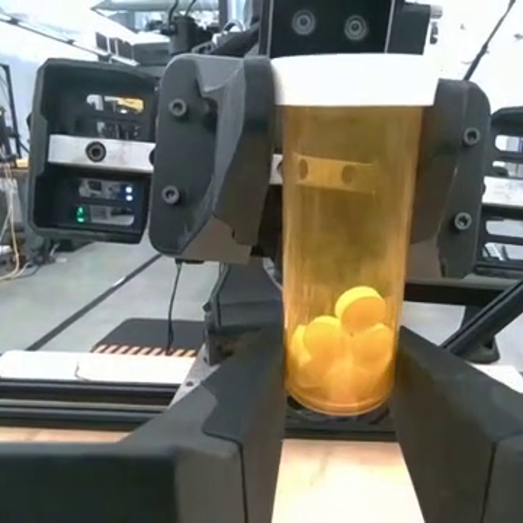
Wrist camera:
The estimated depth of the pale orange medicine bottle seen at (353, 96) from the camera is 3 inches.
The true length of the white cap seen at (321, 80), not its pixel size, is 1 inch.
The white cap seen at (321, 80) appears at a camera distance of 3 inches.
